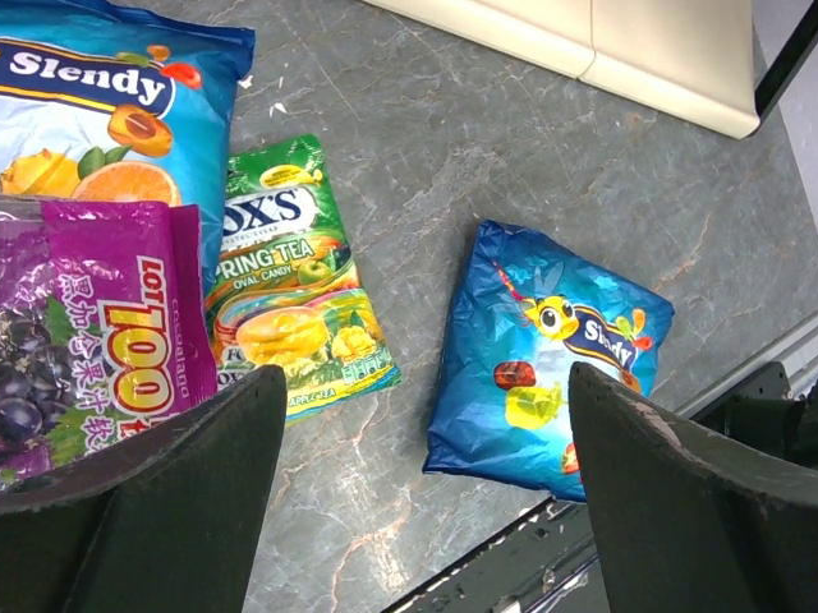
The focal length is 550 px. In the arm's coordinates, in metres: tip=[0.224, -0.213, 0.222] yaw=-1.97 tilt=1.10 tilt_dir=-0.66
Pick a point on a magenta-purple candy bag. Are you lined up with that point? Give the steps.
Magenta-purple candy bag: at (49, 356)
Going straight down, the gripper lands at: (267, 388)
Error right in the image: about -0.098 m
Error up in the image: about 0.009 m
Image right, in the arm's axes = (cos(yaw), sin(yaw)) = (cos(-1.97), sin(-1.97)) = (-0.389, -0.921)
Image up, in the arm's axes = (-sin(yaw), cos(yaw)) = (0.921, -0.389)
Move = error right * image right + error up * image up = -0.098 * (-0.389, -0.921) + 0.009 * (0.921, -0.389) = (0.046, 0.087) m
Goal = tip + move = (0.224, -0.213) + (0.046, 0.087) = (0.270, -0.126) m
Length of the move = sqrt(0.046^2 + 0.087^2) = 0.098 m
Lined up (within 0.02 m)? 0.098 >= 0.02, so no
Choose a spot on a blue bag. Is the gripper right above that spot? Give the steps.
Blue bag: at (548, 313)
Going straight down, the gripper lands at: (267, 388)
Error right in the image: about 0.189 m
Error up in the image: about 0.054 m
Image right, in the arm's axes = (cos(yaw), sin(yaw)) = (cos(-1.97), sin(-1.97)) = (-0.389, -0.921)
Image up, in the arm's axes = (-sin(yaw), cos(yaw)) = (0.921, -0.389)
Move = error right * image right + error up * image up = 0.189 * (-0.389, -0.921) + 0.054 * (0.921, -0.389) = (-0.024, -0.195) m
Goal = tip + move = (0.224, -0.213) + (-0.024, -0.195) = (0.200, -0.408) m
Length of the move = sqrt((-0.024)^2 + (-0.195)^2) = 0.196 m
Lined up (within 0.02 m)? 0.196 >= 0.02, so no
